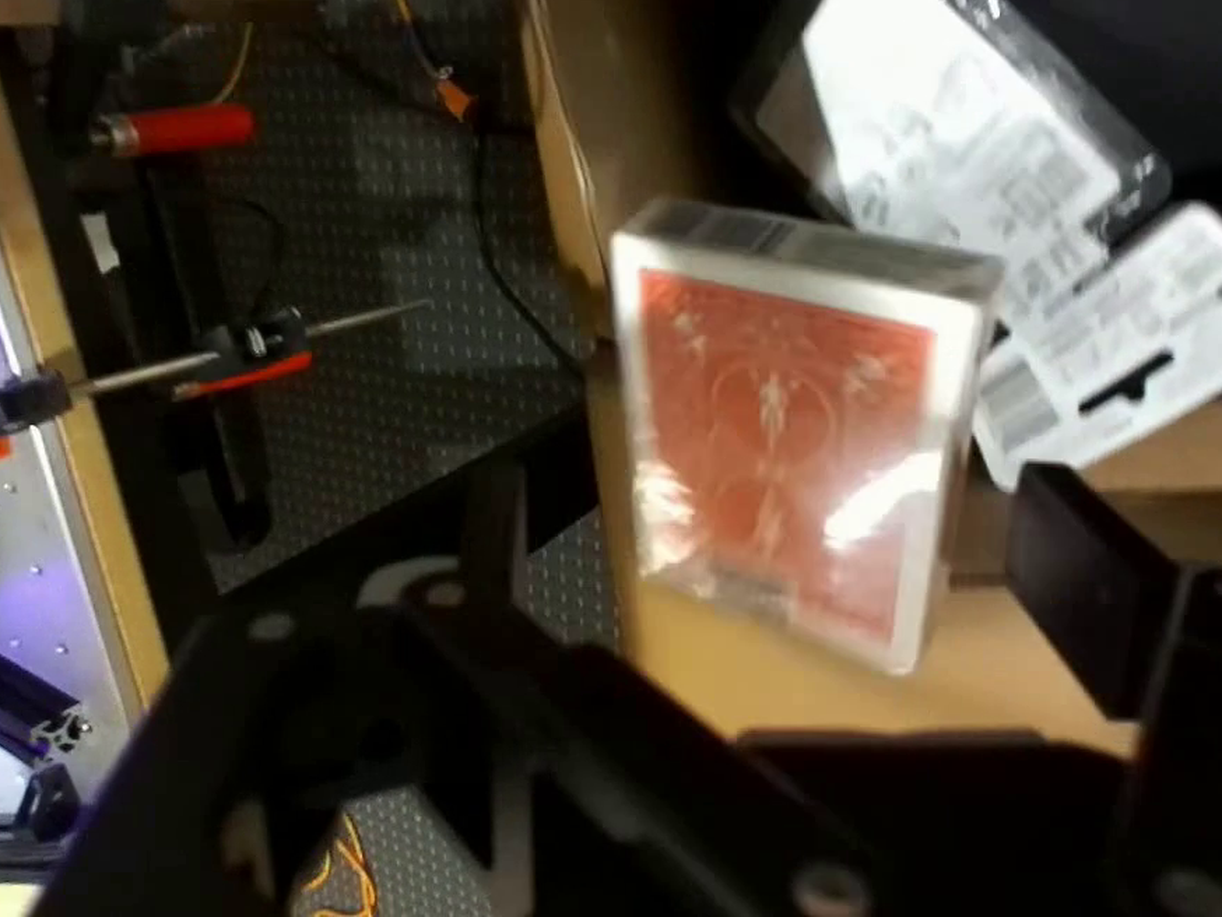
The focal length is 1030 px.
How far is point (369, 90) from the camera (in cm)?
122.6
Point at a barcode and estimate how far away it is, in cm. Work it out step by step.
Position in the image: (1018, 408)
Opposite edges: (996, 374), (1034, 440)
Size in pixels = sqrt((1034 - 996)^2 + (440 - 374)^2) = 76 px
Physical size ≈ 2.3 cm
Distance = focal length * physical size / size in pixels = 1030 * 2.3 / 76 = 31.2 cm
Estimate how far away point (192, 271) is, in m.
1.469
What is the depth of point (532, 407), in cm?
123.4
